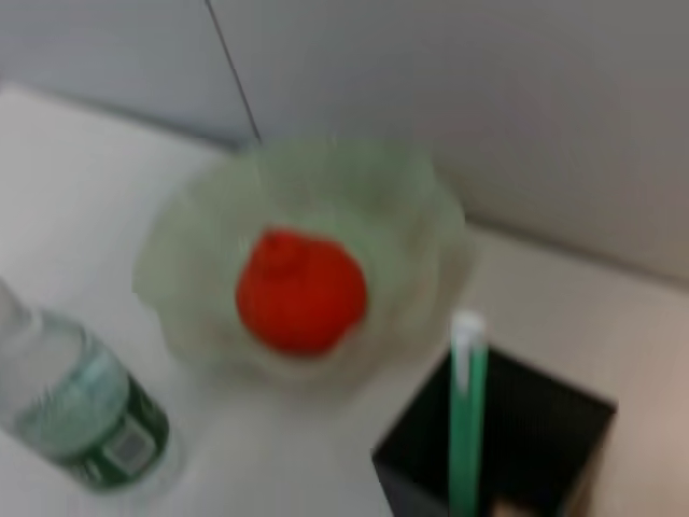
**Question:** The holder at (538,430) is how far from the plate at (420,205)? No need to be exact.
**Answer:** approx. 18 cm

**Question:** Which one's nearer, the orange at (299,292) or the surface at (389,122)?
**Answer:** the orange at (299,292)

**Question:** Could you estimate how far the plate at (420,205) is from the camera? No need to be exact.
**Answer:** approx. 44 cm

